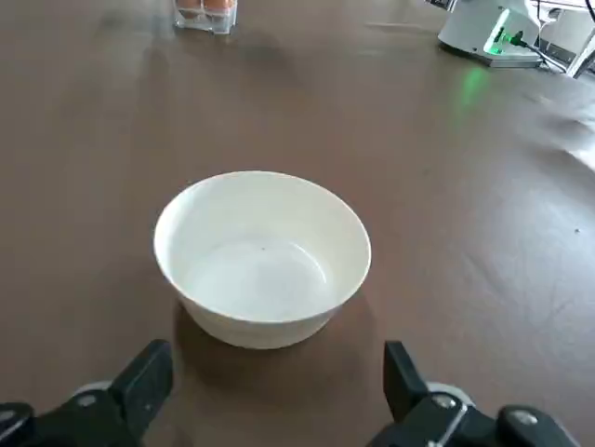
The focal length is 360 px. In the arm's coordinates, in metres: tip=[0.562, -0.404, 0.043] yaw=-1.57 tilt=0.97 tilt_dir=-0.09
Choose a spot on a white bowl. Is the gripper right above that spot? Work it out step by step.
White bowl: at (263, 253)
Going straight down, the gripper lands at: (272, 391)
Gap right in the image: about -0.013 m
Gap up in the image: about 0.092 m
Image right, in the arm's axes = (cos(yaw), sin(yaw)) = (cos(-1.57), sin(-1.57)) = (0.001, -1.000)
Image up, in the arm's axes = (-sin(yaw), cos(yaw)) = (1.000, 0.001)
Move = gap right * image right + gap up * image up = -0.013 * (0.001, -1.000) + 0.092 * (1.000, 0.001) = (0.092, 0.013) m
Target = tip + move = (0.562, -0.404) + (0.092, 0.013) = (0.654, -0.391) m
Length of the move = sqrt(0.092^2 + 0.013^2) = 0.093 m
Lined up (within 0.02 m)? 0.093 >= 0.02, so no
